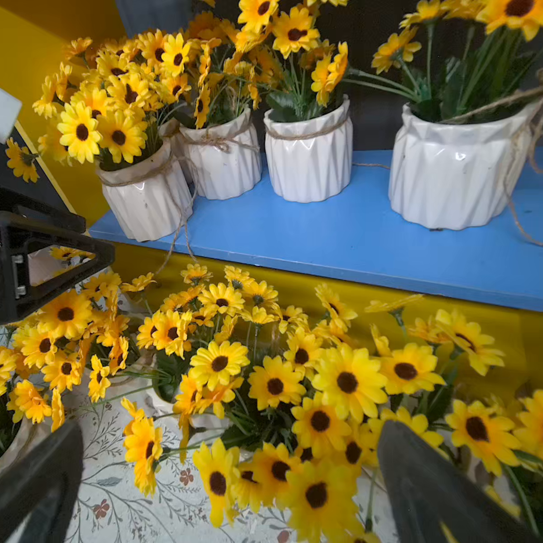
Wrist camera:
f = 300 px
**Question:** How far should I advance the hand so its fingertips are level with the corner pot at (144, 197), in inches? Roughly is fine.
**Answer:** Still 10 inches.

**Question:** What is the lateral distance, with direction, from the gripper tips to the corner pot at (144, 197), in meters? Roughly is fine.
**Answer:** About 0.10 meters to the left, I think.

